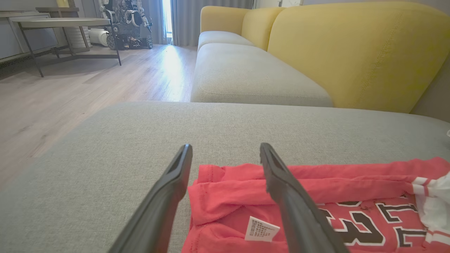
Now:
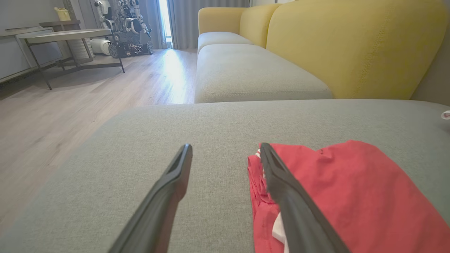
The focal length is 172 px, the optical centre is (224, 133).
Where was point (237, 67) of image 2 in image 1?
[237, 68]
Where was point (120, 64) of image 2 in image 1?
[117, 56]
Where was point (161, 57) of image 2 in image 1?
[160, 52]
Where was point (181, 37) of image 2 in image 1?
[182, 33]
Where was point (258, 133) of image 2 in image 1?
[257, 139]
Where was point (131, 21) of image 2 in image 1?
[132, 13]
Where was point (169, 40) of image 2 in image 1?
[170, 35]
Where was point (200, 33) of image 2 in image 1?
[201, 31]
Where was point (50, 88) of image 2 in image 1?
[41, 75]
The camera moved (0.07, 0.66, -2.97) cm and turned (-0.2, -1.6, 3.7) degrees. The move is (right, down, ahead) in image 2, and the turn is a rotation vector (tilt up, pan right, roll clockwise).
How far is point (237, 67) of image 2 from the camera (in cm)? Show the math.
In image 1: (237, 68)
Lens distortion: small
Corrected for the turn = (237, 68) rotated by (0.2, 1.6, -3.7) degrees = (238, 66)
Disparity in x = 238 - 237 = 1 px, too small to triangulate
Estimated depth: about 81.1 cm
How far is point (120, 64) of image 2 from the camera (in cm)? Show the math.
In image 1: (117, 56)
Lens distortion: small
Corrected for the turn = (117, 56) rotated by (0.2, 1.6, -3.7) degrees = (119, 63)
Disparity in x = 119 - 120 = -1 px, too small to triangulate
Estimated depth: about 195.7 cm
